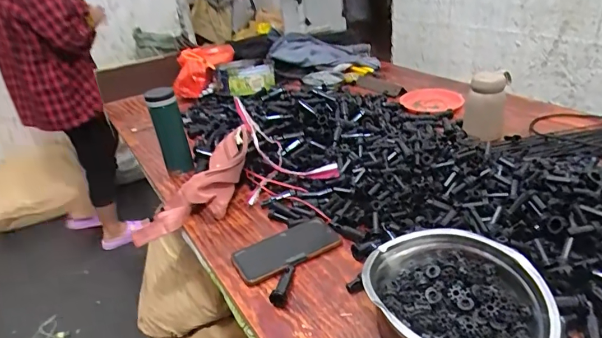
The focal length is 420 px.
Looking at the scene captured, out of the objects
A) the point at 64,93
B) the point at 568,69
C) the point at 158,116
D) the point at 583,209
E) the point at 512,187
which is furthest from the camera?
the point at 568,69

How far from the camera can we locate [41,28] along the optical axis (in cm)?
146.0

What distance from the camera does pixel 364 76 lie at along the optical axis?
1447mm

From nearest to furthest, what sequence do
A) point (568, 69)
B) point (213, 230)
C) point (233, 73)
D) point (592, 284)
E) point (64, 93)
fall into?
point (592, 284), point (213, 230), point (233, 73), point (64, 93), point (568, 69)

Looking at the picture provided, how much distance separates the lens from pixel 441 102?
1.225 m

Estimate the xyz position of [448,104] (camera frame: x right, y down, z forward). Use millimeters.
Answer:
(425, -185, 1214)

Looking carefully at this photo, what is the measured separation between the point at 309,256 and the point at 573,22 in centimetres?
194.1

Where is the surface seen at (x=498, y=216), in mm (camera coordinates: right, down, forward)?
(288, 69, 616)

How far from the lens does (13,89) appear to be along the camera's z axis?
1.607 metres

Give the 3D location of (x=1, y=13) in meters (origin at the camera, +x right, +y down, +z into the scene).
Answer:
(-1.032, -0.536, 1.454)

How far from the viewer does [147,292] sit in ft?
3.765

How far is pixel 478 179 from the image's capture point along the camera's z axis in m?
0.707

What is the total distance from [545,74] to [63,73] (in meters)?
2.194

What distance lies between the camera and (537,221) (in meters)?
0.586

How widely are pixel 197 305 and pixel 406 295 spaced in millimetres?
624

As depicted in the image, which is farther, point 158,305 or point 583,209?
point 158,305

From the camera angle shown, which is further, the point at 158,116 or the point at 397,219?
the point at 158,116

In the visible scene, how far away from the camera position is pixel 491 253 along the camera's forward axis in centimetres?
55.8

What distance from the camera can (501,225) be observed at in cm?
60.5

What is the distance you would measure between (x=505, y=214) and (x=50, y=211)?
8.117 ft

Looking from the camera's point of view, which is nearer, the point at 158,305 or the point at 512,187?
the point at 512,187

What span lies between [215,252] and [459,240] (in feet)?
1.221

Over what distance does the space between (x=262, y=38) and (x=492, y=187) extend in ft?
4.010
